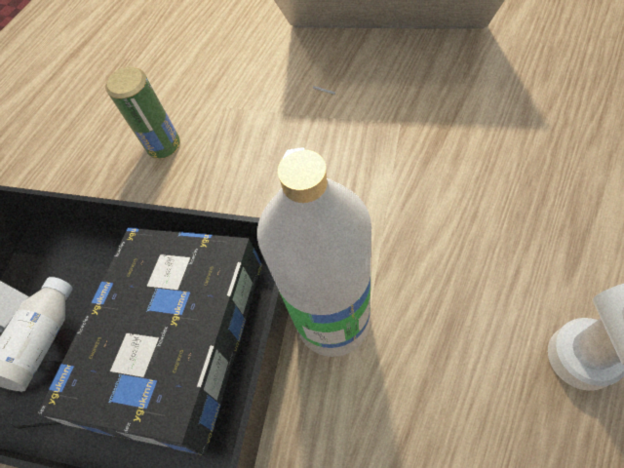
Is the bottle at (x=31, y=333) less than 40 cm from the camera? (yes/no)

No.

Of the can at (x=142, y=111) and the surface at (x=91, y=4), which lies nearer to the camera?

The can at (x=142, y=111).

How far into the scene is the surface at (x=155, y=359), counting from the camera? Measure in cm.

48.6 cm.

